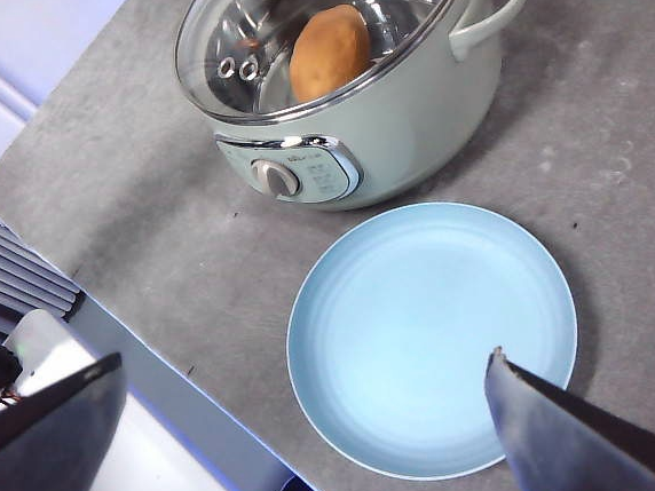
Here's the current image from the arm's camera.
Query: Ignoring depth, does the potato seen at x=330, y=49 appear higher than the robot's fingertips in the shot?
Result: Yes.
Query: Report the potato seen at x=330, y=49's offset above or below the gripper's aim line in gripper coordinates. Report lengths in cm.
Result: Up by 8.5 cm.
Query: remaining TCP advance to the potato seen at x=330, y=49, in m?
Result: Approximately 0.323 m.
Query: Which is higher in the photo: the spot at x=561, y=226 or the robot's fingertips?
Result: The spot at x=561, y=226.
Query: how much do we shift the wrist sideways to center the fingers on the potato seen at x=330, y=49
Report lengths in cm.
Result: Right by 1.8 cm.
